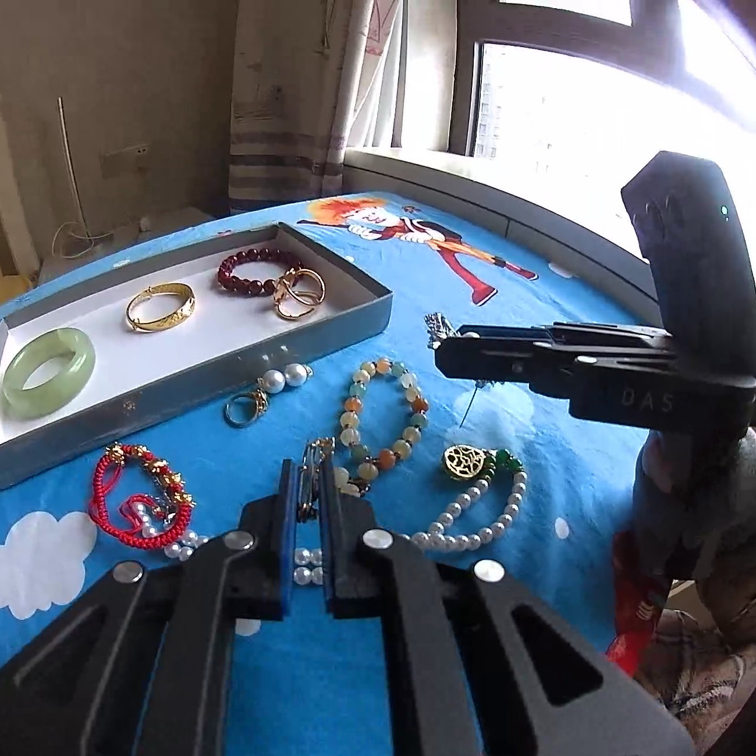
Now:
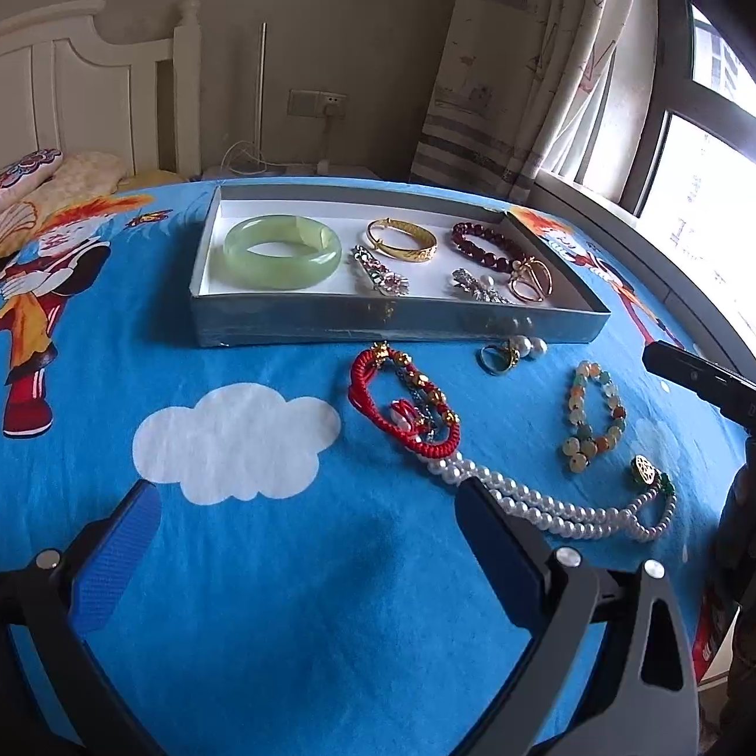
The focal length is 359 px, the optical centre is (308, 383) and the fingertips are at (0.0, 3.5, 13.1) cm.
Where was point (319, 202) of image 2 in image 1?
[91, 296]
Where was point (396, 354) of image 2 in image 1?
[131, 449]
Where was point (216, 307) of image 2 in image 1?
out of view
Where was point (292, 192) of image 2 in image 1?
[65, 296]
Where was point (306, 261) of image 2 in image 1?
[63, 377]
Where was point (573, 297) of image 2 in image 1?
[354, 290]
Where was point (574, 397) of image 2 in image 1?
[346, 414]
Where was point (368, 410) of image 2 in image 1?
[100, 519]
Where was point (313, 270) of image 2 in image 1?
[67, 386]
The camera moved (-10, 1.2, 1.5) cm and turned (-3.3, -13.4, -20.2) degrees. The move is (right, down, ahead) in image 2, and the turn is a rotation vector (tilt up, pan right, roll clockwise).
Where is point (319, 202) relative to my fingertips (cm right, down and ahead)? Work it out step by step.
In image 1: (91, 296)
Lens distortion: too large to triangulate
Depth ≈ 28.6 cm
Right of the camera ≈ 1.0 cm
Down from the camera ≈ -15.8 cm
Offset = (right, down, depth) - fingertips = (1.0, -15.8, 28.6) - (0.0, 3.5, 13.1) = (1.0, -19.3, 15.5) cm
Between the fingers? no
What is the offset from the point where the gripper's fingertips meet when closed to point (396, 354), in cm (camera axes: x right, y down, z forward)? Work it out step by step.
In image 1: (131, 449)
Lens distortion: too large to triangulate
Depth ≈ 17.6 cm
Right of the camera = (x - centre x) × depth / focal length = (396 - 308) × 17.6 / 359 = 4.3 cm
Down from the camera = (y - centre y) × depth / focal length = (354 - 383) × 17.6 / 359 = -1.4 cm
Offset = (right, down, depth) - fingertips = (4.3, -1.4, 17.6) - (0.0, 3.5, 13.1) = (4.3, -4.9, 4.5) cm
Between the fingers? no
